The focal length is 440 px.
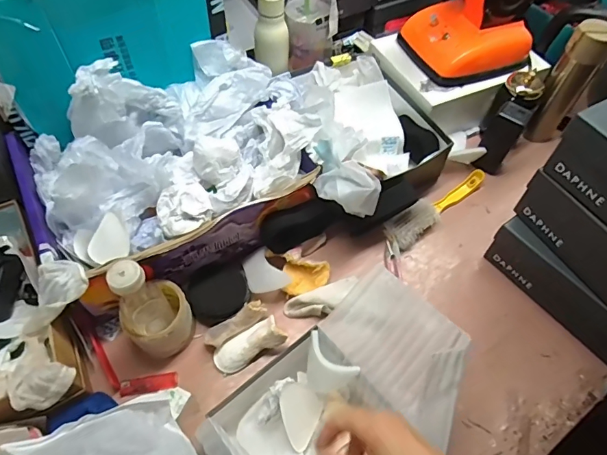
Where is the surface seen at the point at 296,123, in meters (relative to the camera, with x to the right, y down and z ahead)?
(-0.011, -0.160, 0.671)

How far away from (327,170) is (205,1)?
0.316 meters

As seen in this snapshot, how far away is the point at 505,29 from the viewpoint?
2.775 feet

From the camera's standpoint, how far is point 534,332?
2.208 ft

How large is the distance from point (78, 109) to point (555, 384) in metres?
0.778

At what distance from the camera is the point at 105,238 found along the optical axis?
612mm

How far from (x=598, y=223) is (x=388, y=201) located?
0.994ft

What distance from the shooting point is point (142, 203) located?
640 millimetres

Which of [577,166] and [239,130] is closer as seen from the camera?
[577,166]

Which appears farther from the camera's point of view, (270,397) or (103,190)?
(103,190)

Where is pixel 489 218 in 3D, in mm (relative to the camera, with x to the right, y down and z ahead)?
(335, -15, 787)

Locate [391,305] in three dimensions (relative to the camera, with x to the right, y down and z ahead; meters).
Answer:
(0.113, 0.101, 0.561)

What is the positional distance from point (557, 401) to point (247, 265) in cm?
48.8

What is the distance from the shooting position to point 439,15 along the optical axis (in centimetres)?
83.1

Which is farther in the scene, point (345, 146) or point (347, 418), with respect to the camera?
point (345, 146)

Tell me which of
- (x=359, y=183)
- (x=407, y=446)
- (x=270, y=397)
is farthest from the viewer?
(x=359, y=183)

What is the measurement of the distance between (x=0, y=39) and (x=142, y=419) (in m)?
0.519

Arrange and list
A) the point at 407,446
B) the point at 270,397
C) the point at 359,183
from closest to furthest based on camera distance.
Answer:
the point at 407,446, the point at 270,397, the point at 359,183

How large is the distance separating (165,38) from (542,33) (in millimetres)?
723

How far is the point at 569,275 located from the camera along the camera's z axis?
62.7 centimetres

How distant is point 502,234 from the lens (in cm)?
68.7

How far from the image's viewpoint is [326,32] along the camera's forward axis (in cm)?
84.6

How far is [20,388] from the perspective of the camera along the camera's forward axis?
19.83 inches
